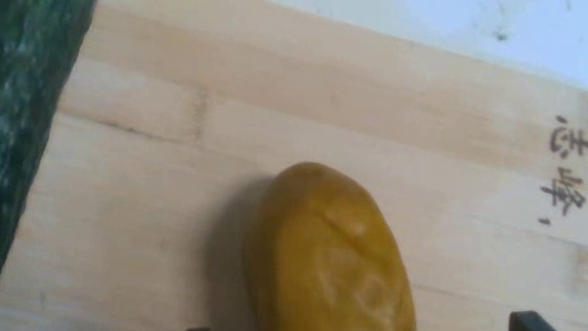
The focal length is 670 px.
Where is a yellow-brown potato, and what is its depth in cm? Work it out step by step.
Position in the image: (333, 290)
Opposite edges: (253, 316), (407, 276)
Size in pixels = √((407 − 253)² + (316 − 276)²) = 159 px
Real size ≈ 4.9 cm
Distance from the camera = focal length × real size ÷ size in pixels = 670 × 4.9 ÷ 159 = 20.6 cm
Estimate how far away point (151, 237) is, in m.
0.251
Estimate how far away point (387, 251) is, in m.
0.203
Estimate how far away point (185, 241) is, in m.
0.252
